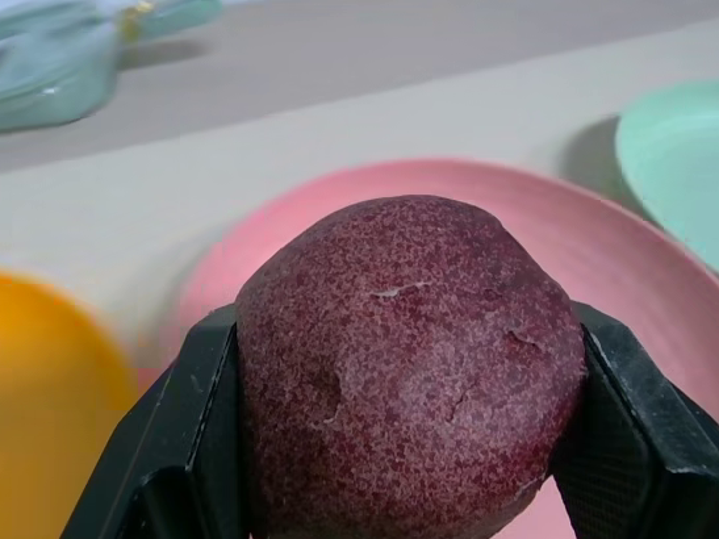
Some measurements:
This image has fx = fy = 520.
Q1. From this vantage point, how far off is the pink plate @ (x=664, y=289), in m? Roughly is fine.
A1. 0.20 m

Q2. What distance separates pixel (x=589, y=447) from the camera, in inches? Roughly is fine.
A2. 3 in

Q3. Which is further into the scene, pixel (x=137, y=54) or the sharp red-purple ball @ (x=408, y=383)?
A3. pixel (x=137, y=54)

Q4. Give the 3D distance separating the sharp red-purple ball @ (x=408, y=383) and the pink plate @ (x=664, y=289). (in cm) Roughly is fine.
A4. 17 cm

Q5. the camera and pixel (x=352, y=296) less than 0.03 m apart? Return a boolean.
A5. false

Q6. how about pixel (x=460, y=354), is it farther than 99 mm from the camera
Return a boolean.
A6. false

